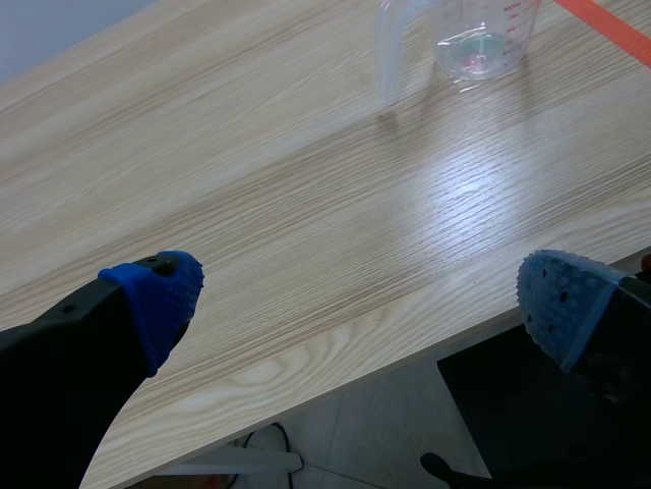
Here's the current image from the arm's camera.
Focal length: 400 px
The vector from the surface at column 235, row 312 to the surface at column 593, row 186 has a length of 26.0cm.
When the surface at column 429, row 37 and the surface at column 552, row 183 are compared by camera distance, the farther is the surface at column 429, row 37.
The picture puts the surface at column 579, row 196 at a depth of 26.1cm.
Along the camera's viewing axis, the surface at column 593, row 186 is 26.1cm out.
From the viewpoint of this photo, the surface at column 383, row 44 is 29.5cm away.
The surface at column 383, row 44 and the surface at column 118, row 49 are 41.8cm apart.
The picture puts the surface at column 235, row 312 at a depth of 29.3cm.
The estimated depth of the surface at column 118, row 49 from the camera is 53.2cm.
